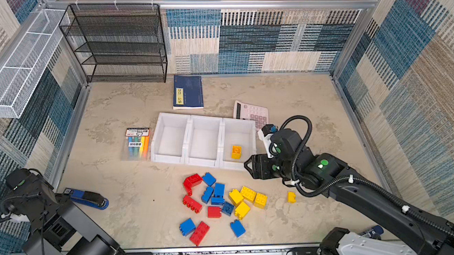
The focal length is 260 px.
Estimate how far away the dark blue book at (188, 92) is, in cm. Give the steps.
Endpoints: (173, 92), (202, 92)
Actual size ≈ 12.7 cm
Size in the image = 202 − 173 = 29 px
Depth = focal length × actual size ÷ size in the image = 260 × 12.7 ÷ 29 = 113.9 cm
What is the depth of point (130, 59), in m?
1.18
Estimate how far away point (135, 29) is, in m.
1.07
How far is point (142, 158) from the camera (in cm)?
95.8
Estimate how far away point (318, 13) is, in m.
1.03
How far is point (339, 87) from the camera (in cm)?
123.6
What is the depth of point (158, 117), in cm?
98.6
